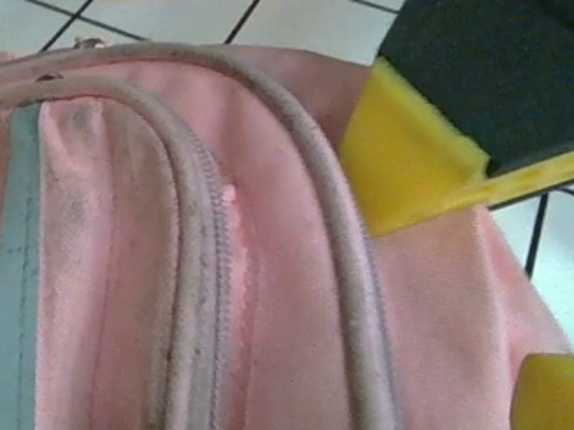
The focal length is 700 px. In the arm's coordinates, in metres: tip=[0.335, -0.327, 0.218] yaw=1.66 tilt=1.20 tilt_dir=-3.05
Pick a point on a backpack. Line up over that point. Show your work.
Backpack: at (111, 292)
Going straight down, the gripper lands: below the picture
Gap right in the picture ≈ -0.020 m
Gap up in the picture ≈ 0.037 m
Picture right, in the arm's axes = (cos(yaw), sin(yaw)) = (cos(1.66), sin(1.66)) = (-0.089, 0.996)
Picture up, in the arm's axes = (-sin(yaw), cos(yaw)) = (-0.996, -0.089)
Move = gap right × picture right + gap up × picture up = -0.020 × (-0.089, 0.996) + 0.037 × (-0.996, -0.089) = (-0.035, -0.023) m
Target = tip + move = (0.335, -0.327) + (-0.035, -0.023) = (0.300, -0.350) m
Distance to move = √((-0.035)² + (-0.023)²) = 0.042 m
Already lined up (within 0.02 m)? 0.042 ≥ 0.02, so no
